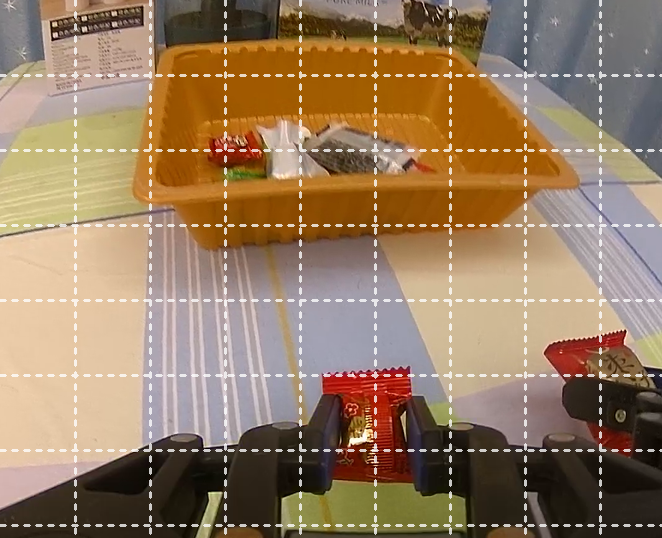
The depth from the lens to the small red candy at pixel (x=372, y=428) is 5.6 in.
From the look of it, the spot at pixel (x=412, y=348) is 9.6 in from the camera.
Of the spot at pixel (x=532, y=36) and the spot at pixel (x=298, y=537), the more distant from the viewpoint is the spot at pixel (x=532, y=36).
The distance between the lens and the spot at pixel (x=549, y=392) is 8.9 in.
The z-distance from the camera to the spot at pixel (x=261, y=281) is 10.6 in.
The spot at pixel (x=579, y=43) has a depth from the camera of 27.9 in.
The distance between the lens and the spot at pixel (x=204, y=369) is 8.7 in.
